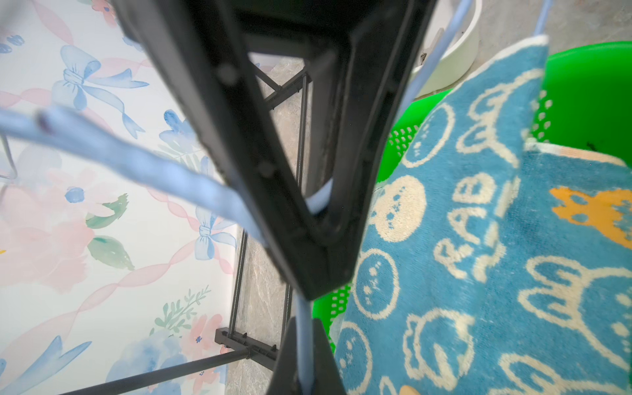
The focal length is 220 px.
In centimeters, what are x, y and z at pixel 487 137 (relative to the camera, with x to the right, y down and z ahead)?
(11.0, -3.7, 13.9)

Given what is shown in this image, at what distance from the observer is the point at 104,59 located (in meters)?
0.523

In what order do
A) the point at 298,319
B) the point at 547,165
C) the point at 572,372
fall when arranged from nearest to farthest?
the point at 298,319 → the point at 572,372 → the point at 547,165

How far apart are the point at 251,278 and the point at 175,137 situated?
407 millimetres

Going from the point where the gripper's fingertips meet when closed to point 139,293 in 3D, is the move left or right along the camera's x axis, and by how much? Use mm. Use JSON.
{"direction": "left", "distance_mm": 359}

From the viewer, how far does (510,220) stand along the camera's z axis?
0.513ft

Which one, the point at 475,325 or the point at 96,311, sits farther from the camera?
the point at 96,311

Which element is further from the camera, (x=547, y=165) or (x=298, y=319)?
(x=547, y=165)

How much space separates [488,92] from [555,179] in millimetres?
76

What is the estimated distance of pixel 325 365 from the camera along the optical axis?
6.7cm

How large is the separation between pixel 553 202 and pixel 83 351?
0.659 m

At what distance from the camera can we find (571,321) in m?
0.123

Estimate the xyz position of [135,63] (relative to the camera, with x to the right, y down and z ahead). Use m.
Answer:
(-0.452, -0.332, 0.568)

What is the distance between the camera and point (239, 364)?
1.575 ft

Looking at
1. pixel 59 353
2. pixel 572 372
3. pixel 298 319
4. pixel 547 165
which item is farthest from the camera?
pixel 59 353

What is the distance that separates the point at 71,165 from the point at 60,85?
0.164 meters

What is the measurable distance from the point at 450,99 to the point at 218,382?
66.7 centimetres

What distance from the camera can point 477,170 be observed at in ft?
0.459

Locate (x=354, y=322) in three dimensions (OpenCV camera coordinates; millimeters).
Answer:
(36, 94, 184)

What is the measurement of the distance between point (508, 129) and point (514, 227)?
0.066m

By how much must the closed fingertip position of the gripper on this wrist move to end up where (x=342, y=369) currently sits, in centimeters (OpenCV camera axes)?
(2.5, 7.7, 8.4)

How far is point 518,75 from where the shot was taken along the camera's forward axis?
5.28 inches

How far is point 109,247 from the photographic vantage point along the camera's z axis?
1.465 feet

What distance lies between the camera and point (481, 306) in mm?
144

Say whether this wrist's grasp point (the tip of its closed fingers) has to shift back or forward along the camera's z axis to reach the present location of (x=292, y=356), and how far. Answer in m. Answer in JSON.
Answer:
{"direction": "back", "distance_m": 0.025}

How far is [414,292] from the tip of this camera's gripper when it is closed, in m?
0.092

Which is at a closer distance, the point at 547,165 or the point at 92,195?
the point at 547,165
